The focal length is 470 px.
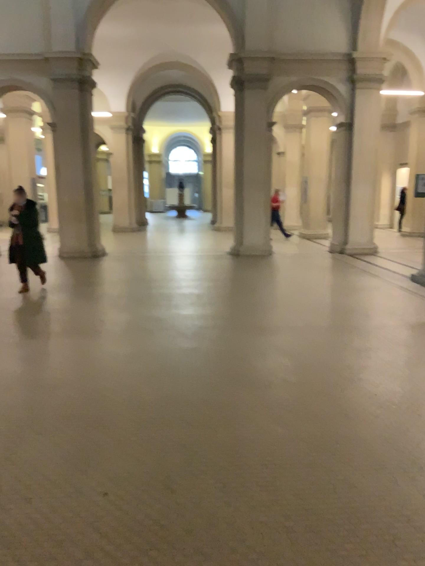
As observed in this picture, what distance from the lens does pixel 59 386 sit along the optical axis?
12.2 ft

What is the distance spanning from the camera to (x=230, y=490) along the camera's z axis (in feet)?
8.06

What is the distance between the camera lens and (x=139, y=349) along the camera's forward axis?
180 inches

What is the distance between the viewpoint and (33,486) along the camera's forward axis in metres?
2.51

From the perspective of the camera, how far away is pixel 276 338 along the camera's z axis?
490 centimetres

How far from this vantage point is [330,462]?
271 centimetres

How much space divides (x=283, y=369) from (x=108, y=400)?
1.51 metres

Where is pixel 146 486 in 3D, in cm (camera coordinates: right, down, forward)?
(-34, 110, 249)

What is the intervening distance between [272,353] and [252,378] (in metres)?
0.62

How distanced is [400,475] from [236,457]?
2.97 ft

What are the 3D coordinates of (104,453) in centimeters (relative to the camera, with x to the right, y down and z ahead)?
(-64, 104, 280)

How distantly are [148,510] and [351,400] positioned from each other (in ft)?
5.92

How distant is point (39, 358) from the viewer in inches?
172

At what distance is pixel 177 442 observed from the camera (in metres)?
2.92

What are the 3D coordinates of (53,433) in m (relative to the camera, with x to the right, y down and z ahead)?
(-1.01, 1.00, 3.03)

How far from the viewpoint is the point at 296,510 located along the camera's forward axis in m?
2.31

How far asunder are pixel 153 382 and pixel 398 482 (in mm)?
1961
